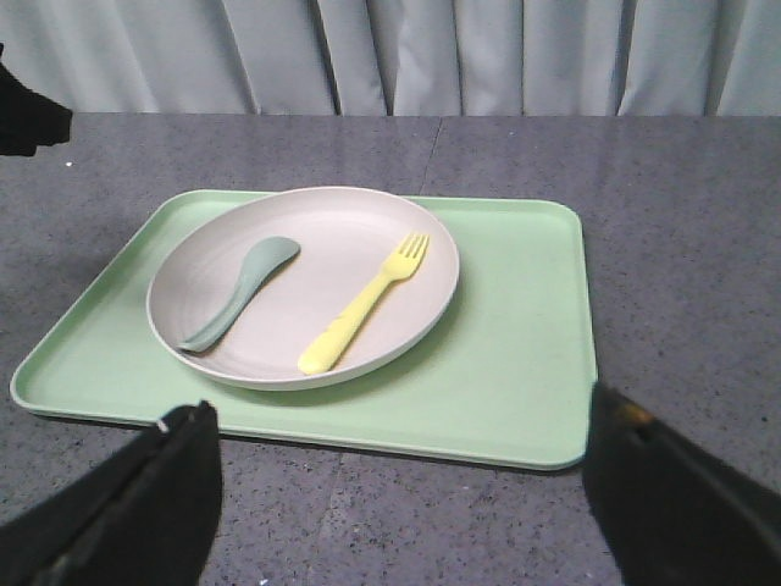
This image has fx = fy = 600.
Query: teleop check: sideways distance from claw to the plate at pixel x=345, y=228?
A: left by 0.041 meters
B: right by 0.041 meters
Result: A: left by 0.041 meters
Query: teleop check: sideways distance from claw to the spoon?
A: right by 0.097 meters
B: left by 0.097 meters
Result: B: left by 0.097 meters
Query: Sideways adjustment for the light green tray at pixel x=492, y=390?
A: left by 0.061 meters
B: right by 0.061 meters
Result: B: right by 0.061 meters
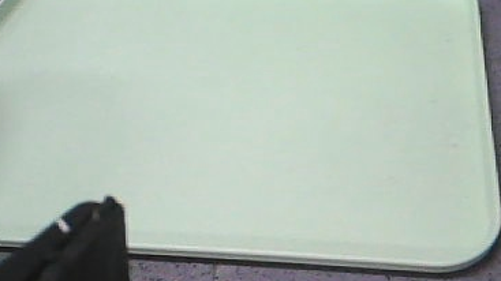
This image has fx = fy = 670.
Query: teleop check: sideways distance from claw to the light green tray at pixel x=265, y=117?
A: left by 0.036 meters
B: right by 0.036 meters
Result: A: left by 0.036 meters
